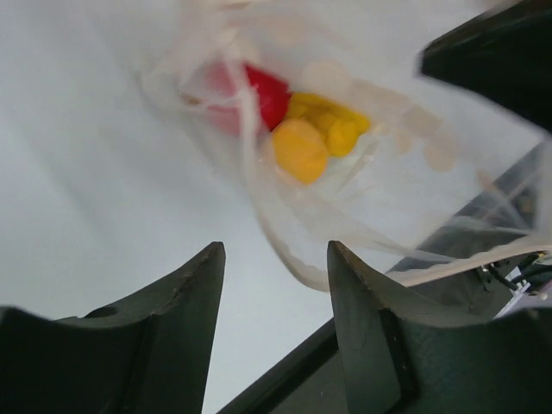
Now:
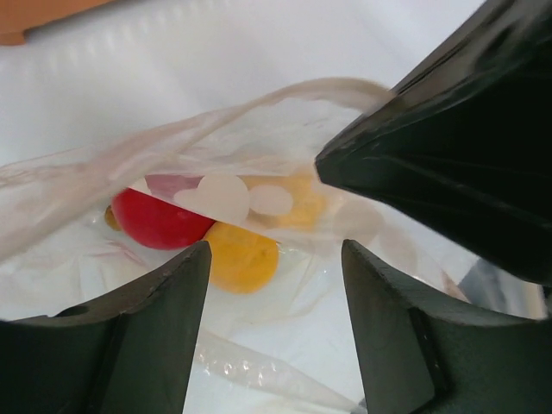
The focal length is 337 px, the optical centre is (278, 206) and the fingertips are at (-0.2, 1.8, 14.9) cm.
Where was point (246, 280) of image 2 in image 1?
[306, 172]
